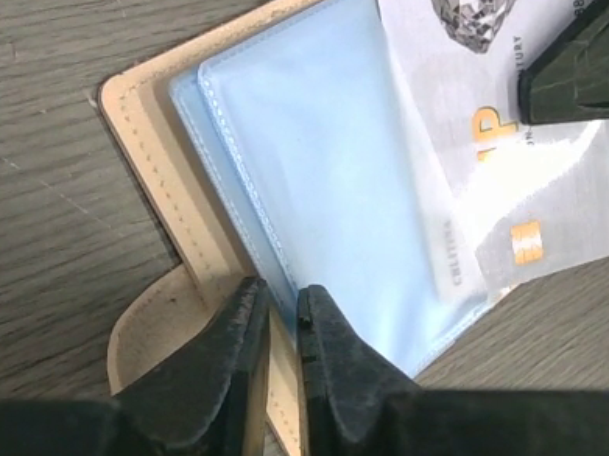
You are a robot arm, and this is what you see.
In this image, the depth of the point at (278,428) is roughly 6.3 inches.
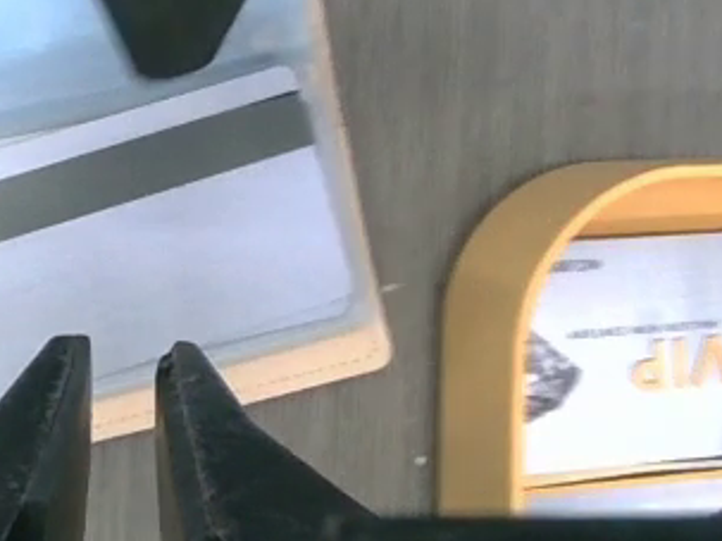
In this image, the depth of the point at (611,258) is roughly 10.1 inches.
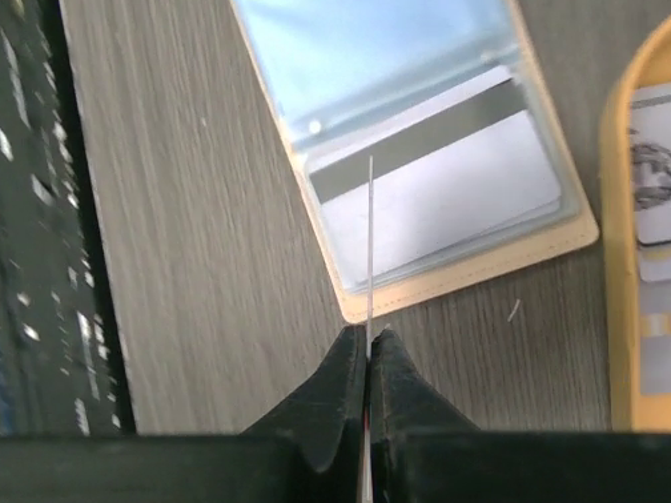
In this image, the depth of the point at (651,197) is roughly 7.6 inches.
